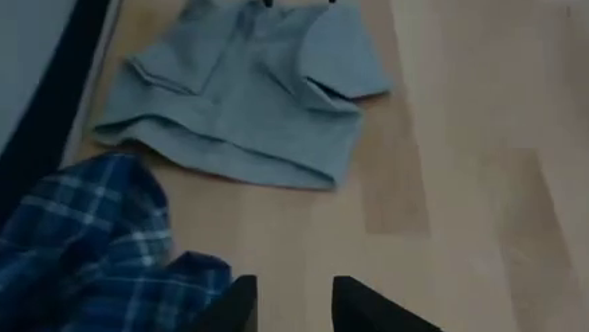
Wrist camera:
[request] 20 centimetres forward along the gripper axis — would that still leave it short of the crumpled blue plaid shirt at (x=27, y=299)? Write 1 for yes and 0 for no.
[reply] 0
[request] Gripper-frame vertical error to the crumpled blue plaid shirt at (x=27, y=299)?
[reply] Down 5.3 centimetres
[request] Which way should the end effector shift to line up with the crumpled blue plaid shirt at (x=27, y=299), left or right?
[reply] Left
